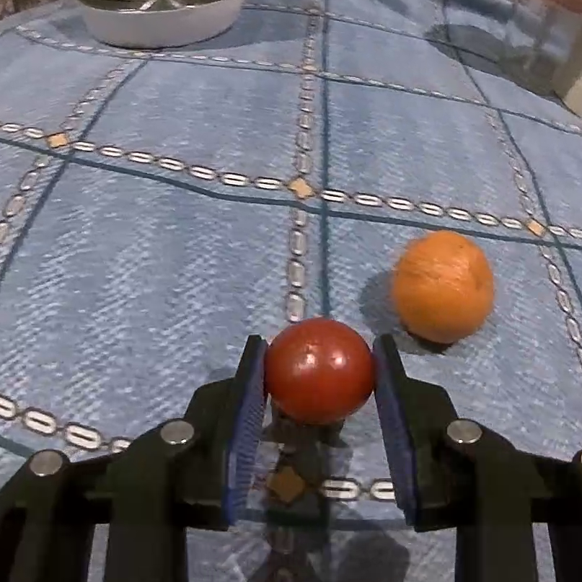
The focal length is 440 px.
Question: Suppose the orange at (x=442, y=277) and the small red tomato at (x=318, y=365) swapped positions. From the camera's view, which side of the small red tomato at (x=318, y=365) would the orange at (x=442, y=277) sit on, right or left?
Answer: left

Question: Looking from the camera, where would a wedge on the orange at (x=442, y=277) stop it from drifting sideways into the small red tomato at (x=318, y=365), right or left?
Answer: left

